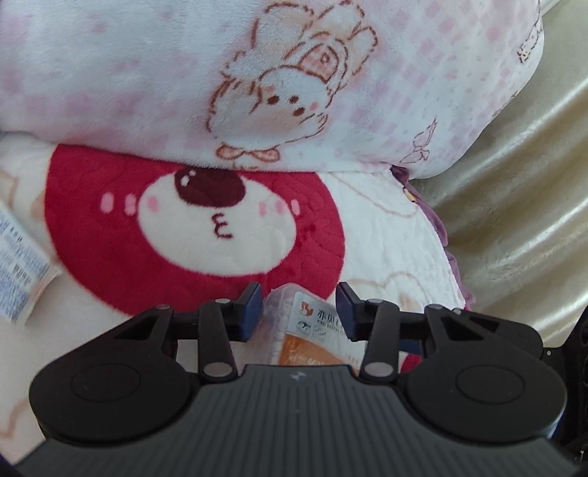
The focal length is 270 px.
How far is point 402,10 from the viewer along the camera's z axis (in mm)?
129

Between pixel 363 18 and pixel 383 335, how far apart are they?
6.61 inches

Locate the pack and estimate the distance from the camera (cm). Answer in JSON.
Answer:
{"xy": [305, 330], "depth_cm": 12.9}

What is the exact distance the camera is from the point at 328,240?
0.721ft

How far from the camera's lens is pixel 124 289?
0.389 feet

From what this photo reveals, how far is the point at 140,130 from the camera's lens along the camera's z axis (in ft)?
0.43

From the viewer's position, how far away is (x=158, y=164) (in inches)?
6.23

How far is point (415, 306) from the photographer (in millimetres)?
247

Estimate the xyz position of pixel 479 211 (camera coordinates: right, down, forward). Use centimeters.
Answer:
(45.5, -3.9, 57.4)

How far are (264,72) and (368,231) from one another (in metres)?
0.17

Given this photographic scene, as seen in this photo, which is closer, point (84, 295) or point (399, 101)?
point (84, 295)

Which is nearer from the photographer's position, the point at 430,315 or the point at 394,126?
the point at 430,315

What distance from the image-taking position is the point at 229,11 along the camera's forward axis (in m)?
0.10

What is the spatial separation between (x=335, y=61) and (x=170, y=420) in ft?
0.62

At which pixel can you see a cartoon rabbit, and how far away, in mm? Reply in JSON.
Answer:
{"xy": [294, 81], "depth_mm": 151}

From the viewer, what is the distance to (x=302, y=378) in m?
0.06

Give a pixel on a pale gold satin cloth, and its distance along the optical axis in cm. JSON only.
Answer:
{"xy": [522, 206], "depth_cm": 47.3}

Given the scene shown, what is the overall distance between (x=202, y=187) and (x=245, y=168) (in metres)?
0.04

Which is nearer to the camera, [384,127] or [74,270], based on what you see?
[74,270]

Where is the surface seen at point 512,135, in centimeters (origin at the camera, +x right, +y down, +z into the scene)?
(47.8, -20.2, 43.9)
